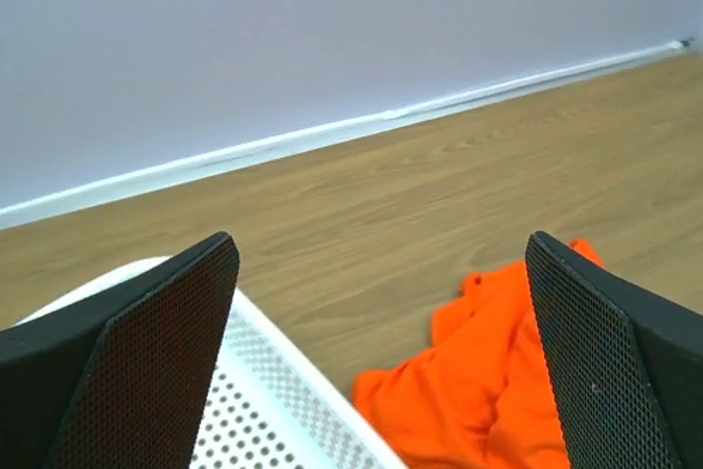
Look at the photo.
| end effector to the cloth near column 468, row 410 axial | 5.2cm |
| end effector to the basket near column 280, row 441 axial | 3.3cm |
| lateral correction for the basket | left |
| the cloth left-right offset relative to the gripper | right 6.0cm |
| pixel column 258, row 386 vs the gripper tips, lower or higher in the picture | lower |
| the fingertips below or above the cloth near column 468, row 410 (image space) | above |
